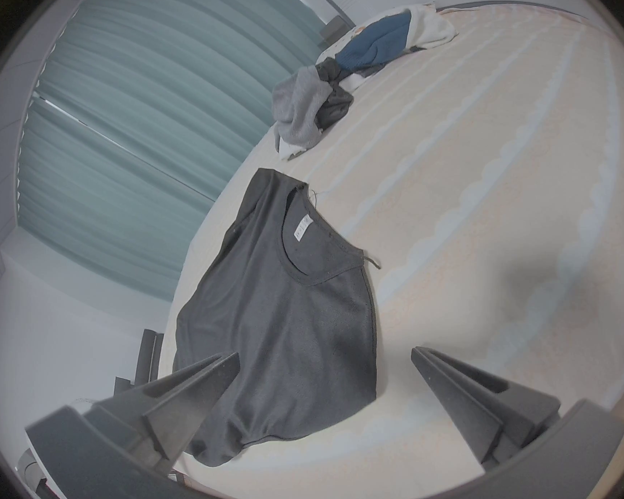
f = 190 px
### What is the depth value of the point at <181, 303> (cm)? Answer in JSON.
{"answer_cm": 66.4}

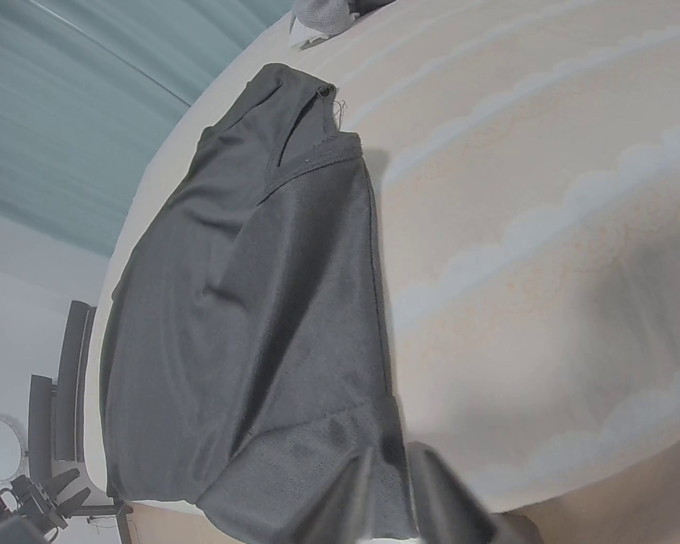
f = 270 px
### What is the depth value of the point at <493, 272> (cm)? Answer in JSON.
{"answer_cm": 8.9}

